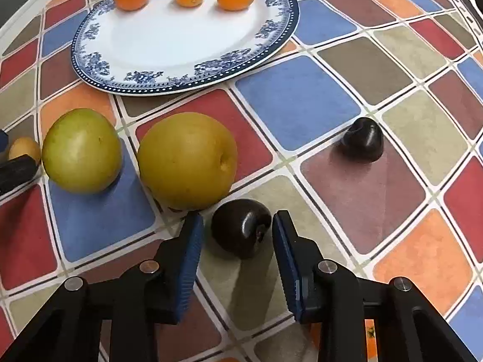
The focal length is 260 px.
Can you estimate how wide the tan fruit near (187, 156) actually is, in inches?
Approximately 1.8 inches.
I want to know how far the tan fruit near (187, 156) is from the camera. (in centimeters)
Around 10.8 centimeters.
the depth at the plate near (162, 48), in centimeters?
I'd estimate 19.8 centimeters.
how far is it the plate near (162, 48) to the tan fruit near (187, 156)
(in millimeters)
Close to 132 millimeters.
